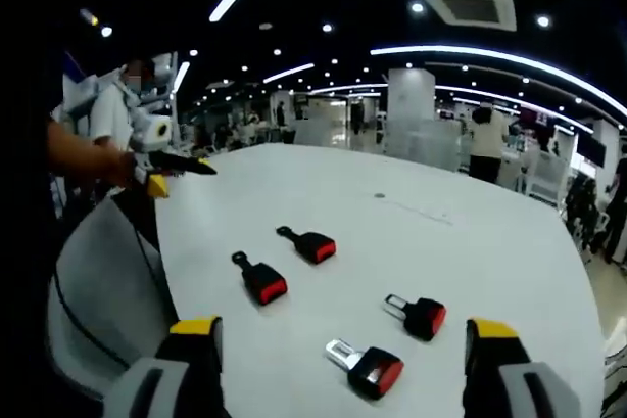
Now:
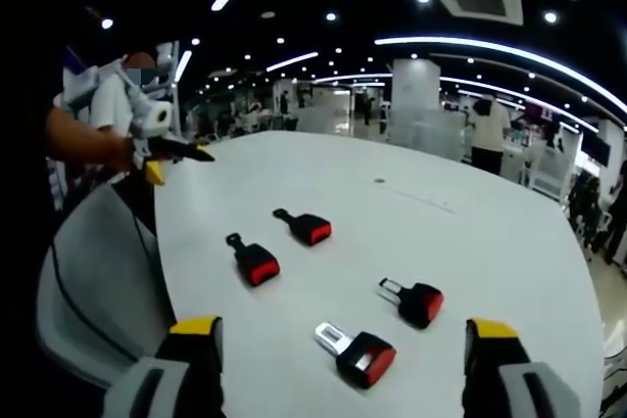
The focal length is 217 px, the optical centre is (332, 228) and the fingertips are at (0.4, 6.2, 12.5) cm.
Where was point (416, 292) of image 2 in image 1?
[420, 307]
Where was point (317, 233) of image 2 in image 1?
[322, 251]
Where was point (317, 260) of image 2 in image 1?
[323, 278]
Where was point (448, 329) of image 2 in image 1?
[451, 341]
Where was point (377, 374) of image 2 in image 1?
[387, 386]
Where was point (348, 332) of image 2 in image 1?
[358, 348]
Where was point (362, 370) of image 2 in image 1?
[373, 382]
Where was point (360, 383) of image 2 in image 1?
[371, 395]
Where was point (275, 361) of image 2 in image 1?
[287, 378]
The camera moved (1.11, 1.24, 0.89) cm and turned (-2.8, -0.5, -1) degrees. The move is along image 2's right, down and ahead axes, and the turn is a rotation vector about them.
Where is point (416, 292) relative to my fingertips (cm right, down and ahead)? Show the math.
Same point in image 1: (420, 307)
Lens distortion: too large to triangulate
Estimated depth ≈ 24.7 cm
Right of the camera ≈ 10.3 cm
Down from the camera ≈ 8.0 cm
Offset = (right, down, depth) − fingertips = (10.3, 8.0, 24.7) − (0.4, 6.2, 12.5) = (9.9, 1.8, 12.2) cm
Between the fingers? no
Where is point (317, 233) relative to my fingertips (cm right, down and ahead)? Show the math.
Same point in image 1: (322, 251)
Lens distortion: small
Without the rotation = (322, 251) rotated by (2.8, 0.5, 1) degrees = (324, 240)
Parallax in x = 324 − 317 = 7 px, too small to triangulate
Estimated depth ≈ 36.2 cm
Right of the camera = (x − centre x) × depth / focal length = (317 − 332) × 36.2 / 217 = -2.5 cm
Down from the camera = (y − centre y) × depth / focal length = (233 − 228) × 36.2 / 217 = 0.8 cm
Offset = (right, down, depth) − fingertips = (-2.5, 0.8, 36.2) − (0.4, 6.2, 12.5) = (-2.9, -5.4, 23.7) cm
Between the fingers? no
